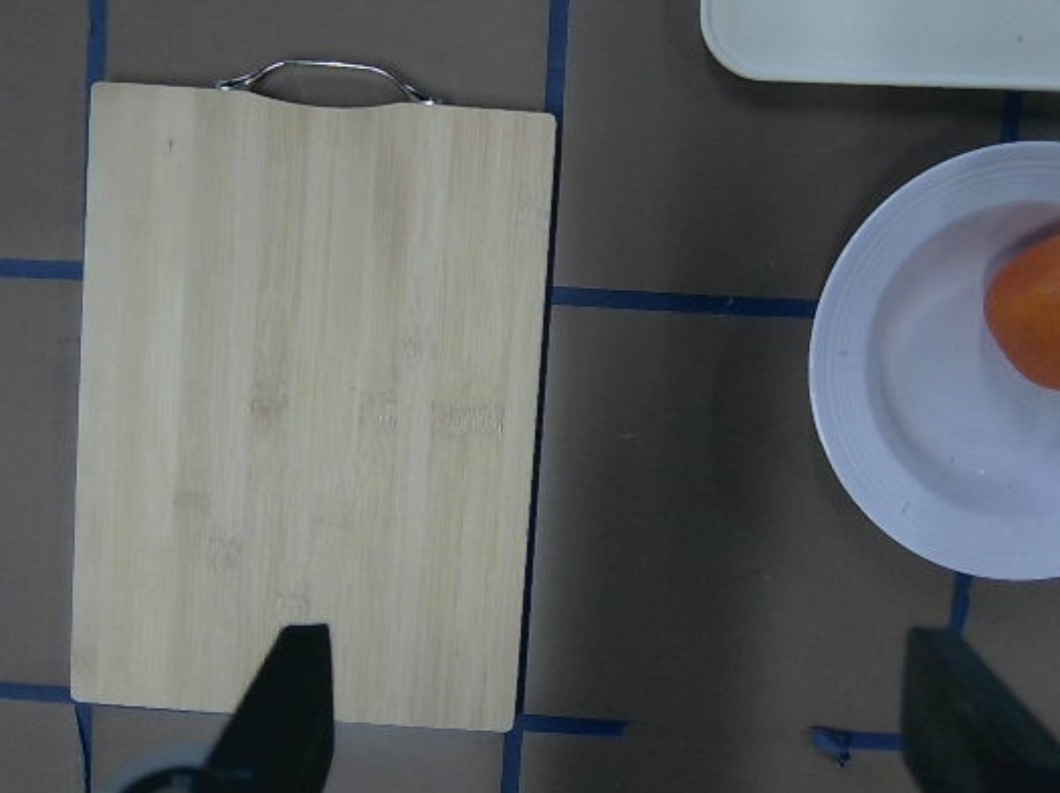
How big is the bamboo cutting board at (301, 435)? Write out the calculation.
True size ~ 27.6 cm
Edge pixels: (289, 621), (324, 108)
Size in pixels = sqrt((324 - 289)**2 + (621 - 108)**2) = 514 px
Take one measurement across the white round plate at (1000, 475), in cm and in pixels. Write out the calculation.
True size ~ 21.9 cm
Edge pixels: (993, 148), (993, 576)
Size in pixels = 576 - 148 = 428 px
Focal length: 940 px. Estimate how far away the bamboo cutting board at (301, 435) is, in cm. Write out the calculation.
Distance from the camera = focal length * true size / size in pixels = 940 * 27.6 / 514 = 50.5 cm
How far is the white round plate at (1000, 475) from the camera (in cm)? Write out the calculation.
Distance from the camera = focal length * true size / size in pixels = 940 * 21.9 / 428 = 48.1 cm
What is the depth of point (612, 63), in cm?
49.2
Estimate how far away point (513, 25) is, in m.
0.491
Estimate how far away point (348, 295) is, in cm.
49.6
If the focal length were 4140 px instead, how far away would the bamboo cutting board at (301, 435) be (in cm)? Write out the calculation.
Distance from the camera = focal length * true size / size in pixels = 4140 * 27.6 / 514 = 222.3 cm
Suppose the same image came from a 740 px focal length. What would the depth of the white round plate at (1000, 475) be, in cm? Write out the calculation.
Distance from the camera = focal length * true size / size in pixels = 740 * 21.9 / 428 = 37.9 cm
